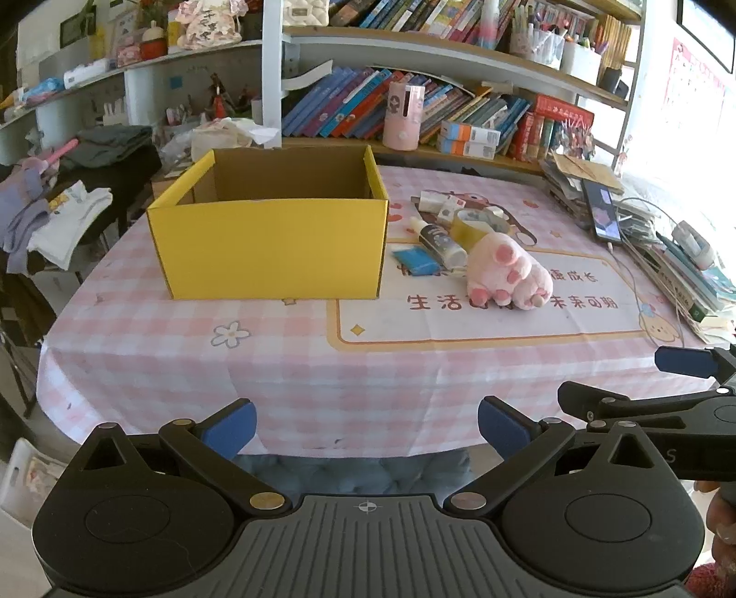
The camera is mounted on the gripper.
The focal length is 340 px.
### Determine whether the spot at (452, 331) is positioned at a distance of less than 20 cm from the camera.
no

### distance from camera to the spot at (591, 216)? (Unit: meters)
Roughly 0.583 m.

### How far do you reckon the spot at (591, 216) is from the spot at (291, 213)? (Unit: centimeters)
Estimated: 61.3 cm.

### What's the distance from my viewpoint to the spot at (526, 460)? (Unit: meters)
Looks like 0.071 m.

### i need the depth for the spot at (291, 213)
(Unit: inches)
Close to 11.8 in.

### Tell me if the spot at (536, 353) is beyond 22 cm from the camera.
yes

